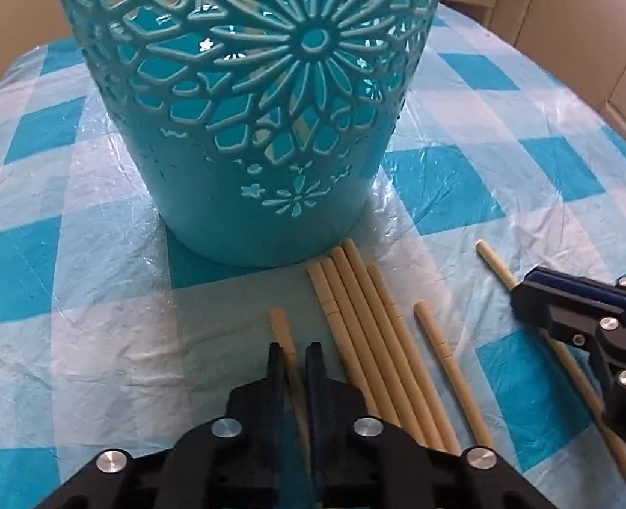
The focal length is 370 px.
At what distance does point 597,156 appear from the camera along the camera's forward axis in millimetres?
214

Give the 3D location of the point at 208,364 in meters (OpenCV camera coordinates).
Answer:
(-0.037, 0.039, 0.124)

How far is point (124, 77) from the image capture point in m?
0.071

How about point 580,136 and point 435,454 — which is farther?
point 580,136

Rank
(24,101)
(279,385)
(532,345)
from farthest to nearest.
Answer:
(24,101)
(532,345)
(279,385)

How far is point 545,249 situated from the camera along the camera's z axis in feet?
0.542

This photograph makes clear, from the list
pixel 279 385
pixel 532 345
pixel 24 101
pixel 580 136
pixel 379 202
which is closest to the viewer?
pixel 279 385

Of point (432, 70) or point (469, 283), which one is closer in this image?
point (469, 283)

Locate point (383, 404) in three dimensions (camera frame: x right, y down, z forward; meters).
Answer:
(0.025, 0.051, 0.119)

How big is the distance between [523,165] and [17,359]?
28.5 cm

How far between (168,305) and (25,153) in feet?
0.508

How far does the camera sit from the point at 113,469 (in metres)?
0.061

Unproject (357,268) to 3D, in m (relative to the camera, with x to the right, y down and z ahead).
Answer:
(0.018, 0.005, 0.148)

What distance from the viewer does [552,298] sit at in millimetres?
125

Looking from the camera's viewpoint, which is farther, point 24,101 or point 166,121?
point 24,101

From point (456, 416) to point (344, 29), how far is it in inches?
4.97

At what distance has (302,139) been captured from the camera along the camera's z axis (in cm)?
9.0

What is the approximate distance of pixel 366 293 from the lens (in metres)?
0.142

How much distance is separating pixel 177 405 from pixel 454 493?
93mm

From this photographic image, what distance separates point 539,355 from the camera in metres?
0.134

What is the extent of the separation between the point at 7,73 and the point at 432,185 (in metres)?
0.372

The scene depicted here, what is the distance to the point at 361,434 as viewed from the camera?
7.7cm

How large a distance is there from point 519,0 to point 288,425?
1.087 m
